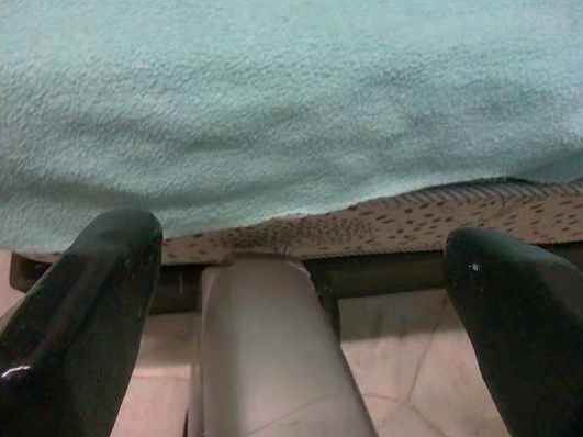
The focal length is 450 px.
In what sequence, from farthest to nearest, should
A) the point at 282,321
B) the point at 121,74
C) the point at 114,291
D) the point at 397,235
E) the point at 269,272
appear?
the point at 397,235
the point at 269,272
the point at 282,321
the point at 121,74
the point at 114,291

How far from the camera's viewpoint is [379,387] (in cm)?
57.7

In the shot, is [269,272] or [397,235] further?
[397,235]

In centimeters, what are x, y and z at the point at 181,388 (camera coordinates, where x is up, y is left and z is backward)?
(-20.7, 13.4, -54.4)

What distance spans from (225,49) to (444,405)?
0.56 metres

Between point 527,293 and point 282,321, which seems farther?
point 282,321

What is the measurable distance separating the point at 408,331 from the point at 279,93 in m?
0.51

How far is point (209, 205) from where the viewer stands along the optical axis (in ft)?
0.62

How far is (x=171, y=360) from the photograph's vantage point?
0.55m

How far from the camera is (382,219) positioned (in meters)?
0.27

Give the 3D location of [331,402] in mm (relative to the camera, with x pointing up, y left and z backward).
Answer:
(-70, -15, -170)

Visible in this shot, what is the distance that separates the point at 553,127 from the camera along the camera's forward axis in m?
0.19

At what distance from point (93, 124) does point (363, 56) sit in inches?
4.05

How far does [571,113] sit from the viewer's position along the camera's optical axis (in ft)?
0.63

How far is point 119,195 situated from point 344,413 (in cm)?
11.8

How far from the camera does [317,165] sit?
18.1 cm

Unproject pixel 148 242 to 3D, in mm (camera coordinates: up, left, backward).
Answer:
(-5, 29, -89)

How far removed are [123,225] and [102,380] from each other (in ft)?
0.10

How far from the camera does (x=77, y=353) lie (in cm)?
6.1

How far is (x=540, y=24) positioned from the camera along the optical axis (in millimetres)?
190

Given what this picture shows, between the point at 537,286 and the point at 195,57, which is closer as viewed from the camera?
the point at 537,286

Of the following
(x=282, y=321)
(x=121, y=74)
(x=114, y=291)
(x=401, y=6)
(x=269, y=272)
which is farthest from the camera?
(x=269, y=272)

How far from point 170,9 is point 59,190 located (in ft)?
0.27
